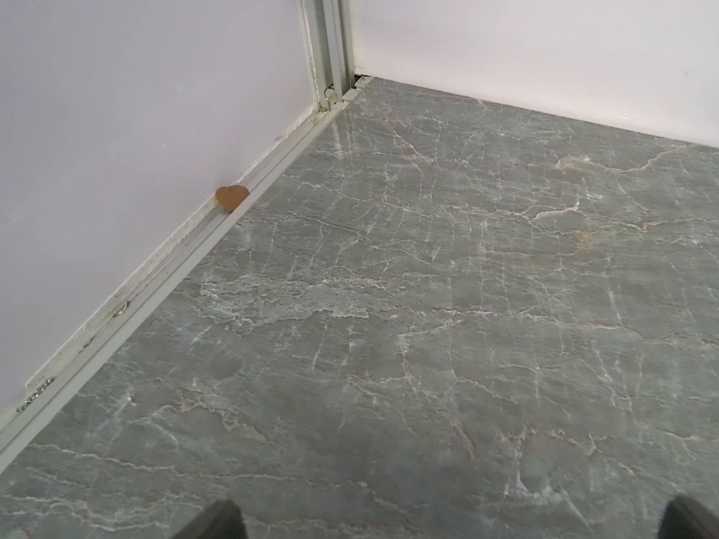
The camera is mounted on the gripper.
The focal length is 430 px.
**Question:** Is the camera more than 10cm away from the surface at (620, 203)? Write 1 for yes and 0 for no.
**Answer:** 1

**Question:** depth check: the surface at (674, 398) beyond the surface at (499, 62)? Write 1 for yes and 0 for no.
**Answer:** 0

**Question:** Please tell me the depth of the surface at (660, 123) as seen from the camera. Measure in centimeters.
**Answer:** around 35.4cm

**Question:** Distance of the surface at (190, 19) from the lens, in centimeters?
**Answer:** around 31.9cm

**Question:** whether the surface at (168, 365) is farther from the viewer than the surface at (258, 49)
Write 1 for yes and 0 for no.
**Answer:** 0

**Question:** How far are the surface at (258, 49) and the surface at (499, 62) from each other, in centimeters?
**Answer:** around 21.2cm

